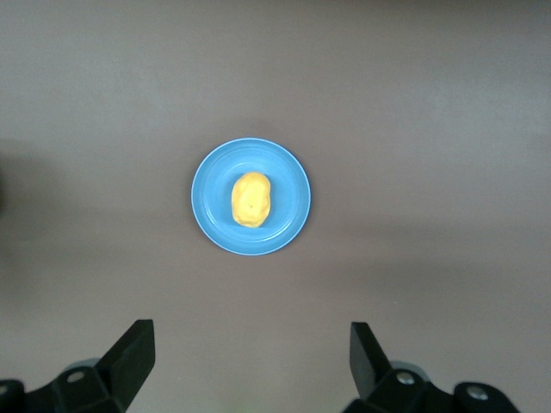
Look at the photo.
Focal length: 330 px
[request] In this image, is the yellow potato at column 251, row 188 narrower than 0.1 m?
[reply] yes
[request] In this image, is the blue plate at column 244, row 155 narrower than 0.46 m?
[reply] yes
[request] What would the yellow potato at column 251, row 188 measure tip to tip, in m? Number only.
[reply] 0.087
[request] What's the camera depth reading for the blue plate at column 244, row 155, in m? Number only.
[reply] 0.559
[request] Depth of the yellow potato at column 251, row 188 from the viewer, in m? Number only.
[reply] 0.524
